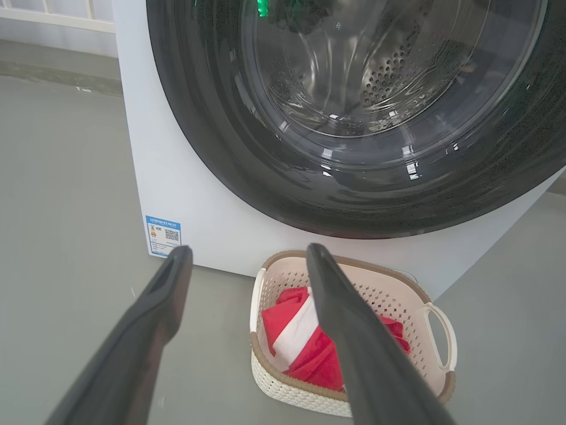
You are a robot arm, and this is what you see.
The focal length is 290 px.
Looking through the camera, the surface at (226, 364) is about 487 mm away.
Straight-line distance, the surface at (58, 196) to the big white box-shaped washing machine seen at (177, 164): 480 mm.
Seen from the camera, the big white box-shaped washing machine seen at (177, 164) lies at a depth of 427 mm.
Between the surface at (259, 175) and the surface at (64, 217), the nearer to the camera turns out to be the surface at (259, 175).
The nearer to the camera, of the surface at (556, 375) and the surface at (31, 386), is the surface at (31, 386).
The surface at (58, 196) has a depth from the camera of 671 mm.
